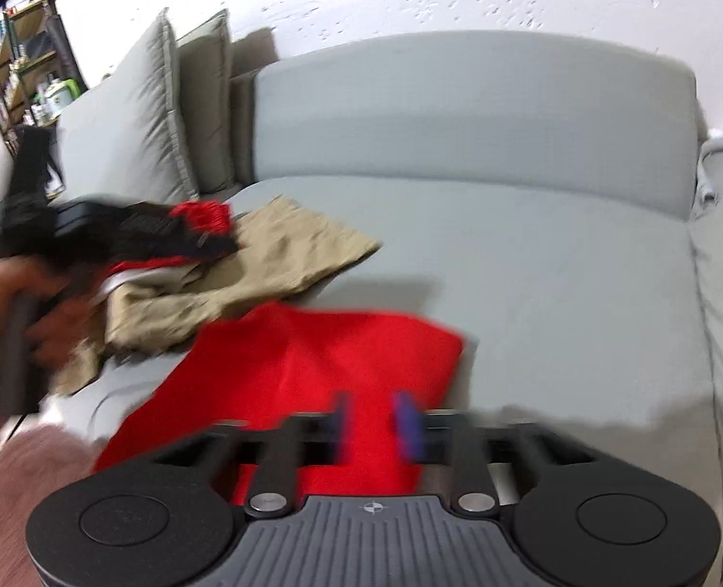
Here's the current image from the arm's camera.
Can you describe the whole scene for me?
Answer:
A light grey sofa with pillows at its left end stands against a white wall, and a bright red cloth and a tan cloth lie on its seat. A black gripper reaches in from the bottom of the view. At the left, a hand holds another black device, with some shelves in the background behind it.
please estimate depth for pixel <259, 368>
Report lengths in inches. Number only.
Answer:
10.6
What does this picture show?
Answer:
It shows a black gripper in front of a grey sofa with red and tan fabric items lying on it, while a hand holds a dark device at the left.
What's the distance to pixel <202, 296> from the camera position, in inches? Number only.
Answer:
13.6
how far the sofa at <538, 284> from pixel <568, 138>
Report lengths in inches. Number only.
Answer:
11.2
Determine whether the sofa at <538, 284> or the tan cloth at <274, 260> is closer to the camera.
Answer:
sofa
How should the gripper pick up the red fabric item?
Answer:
Pinch a raised fold and lift gently.
